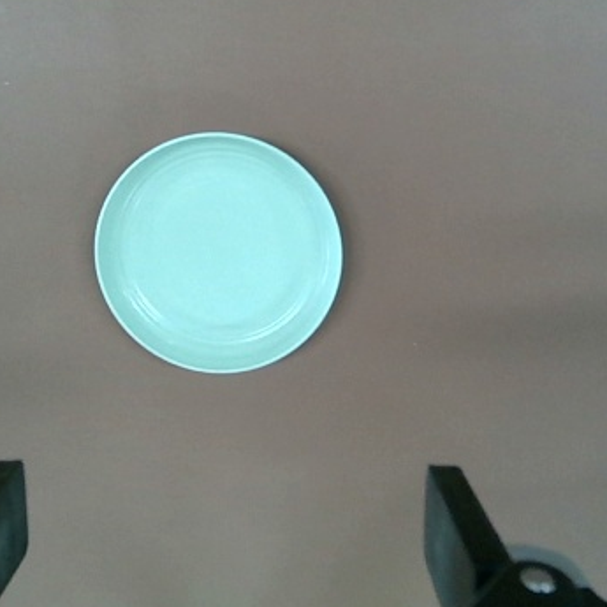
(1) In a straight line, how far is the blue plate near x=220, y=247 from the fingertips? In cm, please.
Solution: 40.2 cm
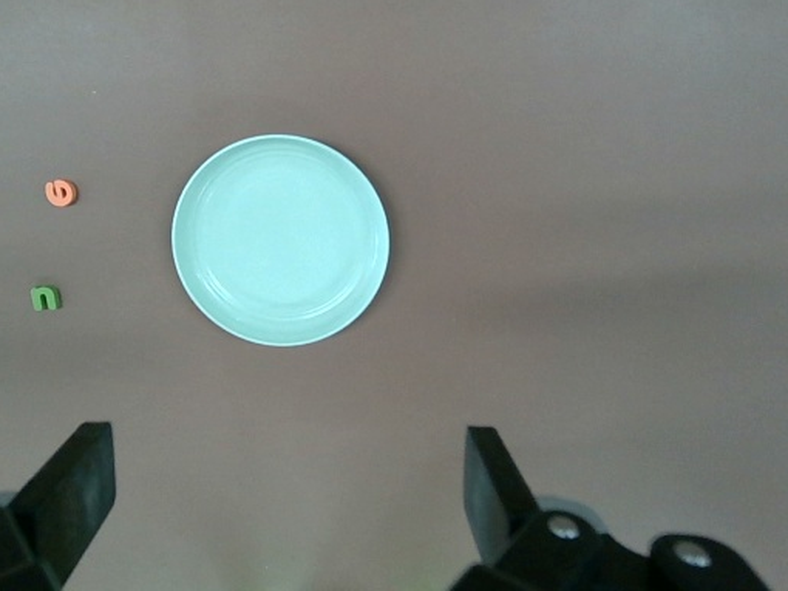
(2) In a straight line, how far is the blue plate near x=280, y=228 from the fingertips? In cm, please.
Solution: 40.2 cm
